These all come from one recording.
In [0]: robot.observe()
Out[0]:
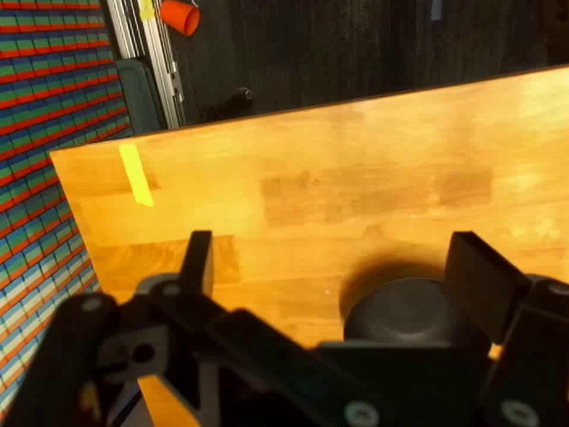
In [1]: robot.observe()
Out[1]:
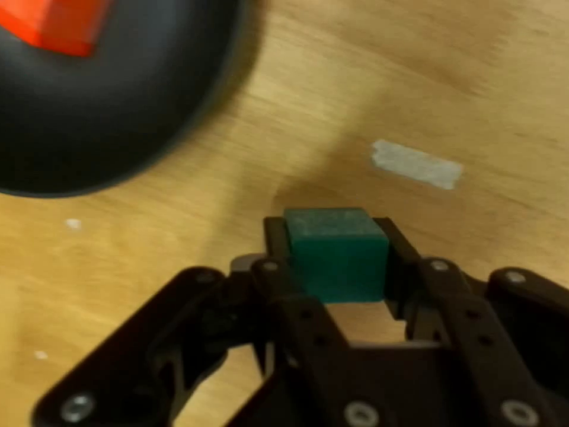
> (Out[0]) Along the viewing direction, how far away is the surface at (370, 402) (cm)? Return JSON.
{"result_cm": 7.1}
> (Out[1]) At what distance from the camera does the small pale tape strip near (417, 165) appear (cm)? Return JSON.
{"result_cm": 20.7}
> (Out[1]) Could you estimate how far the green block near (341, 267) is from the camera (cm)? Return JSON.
{"result_cm": 14.8}
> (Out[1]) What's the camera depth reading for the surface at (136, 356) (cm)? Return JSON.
{"result_cm": 8.7}
